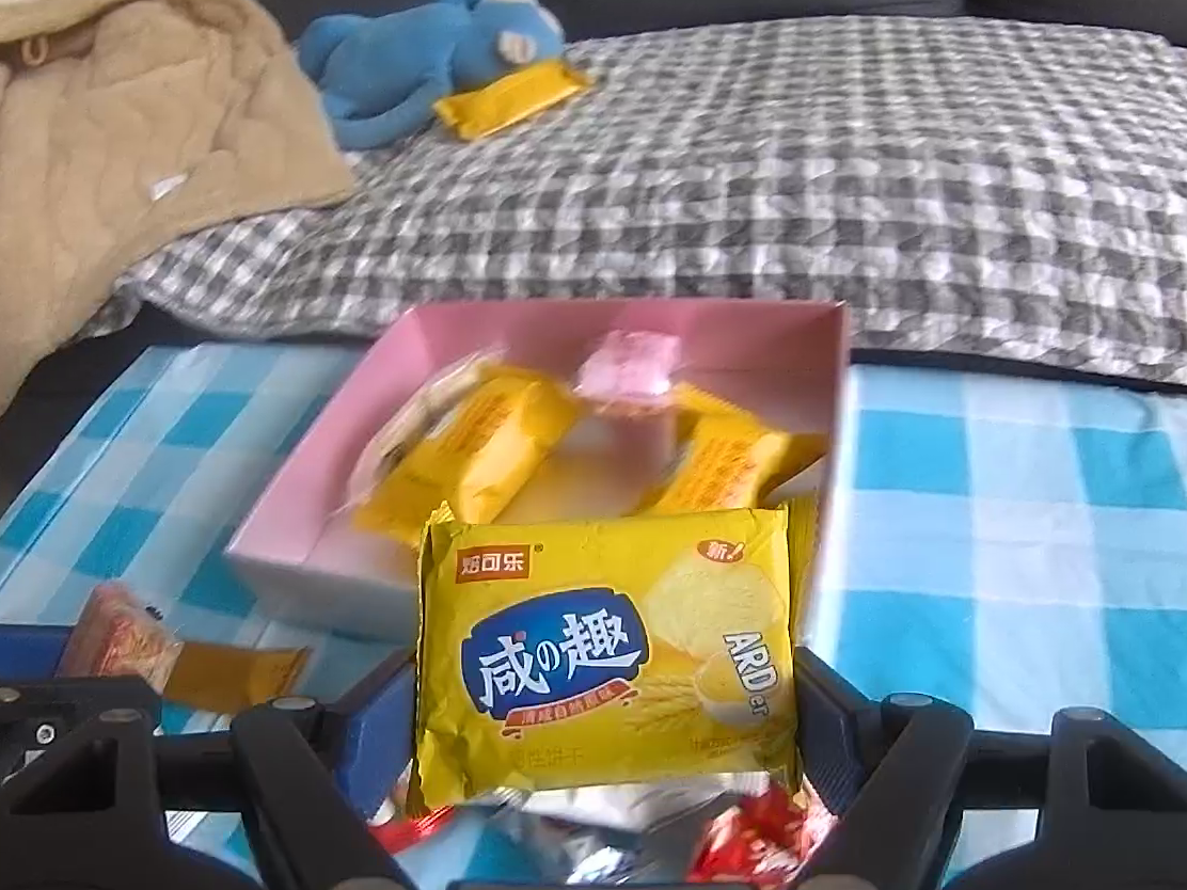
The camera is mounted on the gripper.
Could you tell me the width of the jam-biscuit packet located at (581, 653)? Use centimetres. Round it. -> 6 cm.
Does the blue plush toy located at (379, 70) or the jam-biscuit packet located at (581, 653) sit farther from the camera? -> The blue plush toy.
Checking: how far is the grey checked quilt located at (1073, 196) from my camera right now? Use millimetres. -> 368 mm.
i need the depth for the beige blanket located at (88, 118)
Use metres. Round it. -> 0.67 m.
